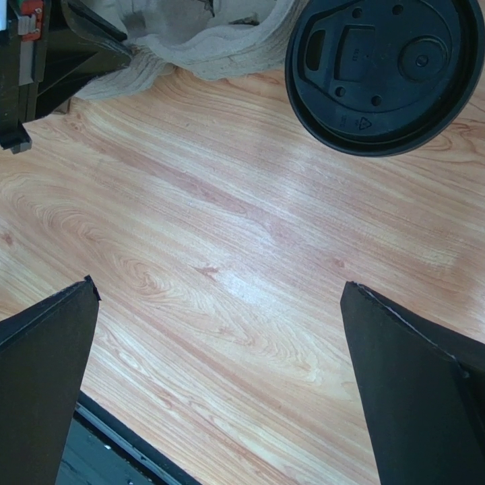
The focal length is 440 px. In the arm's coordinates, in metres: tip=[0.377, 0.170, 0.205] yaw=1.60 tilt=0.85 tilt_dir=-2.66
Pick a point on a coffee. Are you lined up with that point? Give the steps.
Coffee: at (386, 71)
Spot straight below the gripper: (338, 232)
Error right in the image ≈ 0.042 m
Error up in the image ≈ 0.085 m
Image right, in the arm's axes = (cos(yaw), sin(yaw)) = (cos(1.60), sin(1.60)) = (-0.029, 1.000)
Image up, in the arm's axes = (-sin(yaw), cos(yaw)) = (-1.000, -0.029)
Move = error right × image right + error up × image up = 0.042 × (-0.029, 1.000) + 0.085 × (-1.000, -0.029) = (-0.086, 0.040) m
Target = tip + move = (0.377, 0.170) + (-0.086, 0.040) = (0.291, 0.210) m
Distance to move = √((-0.086)² + 0.040²) = 0.095 m
Lined up (within 0.02 m)? 0.095 ≥ 0.02, so no
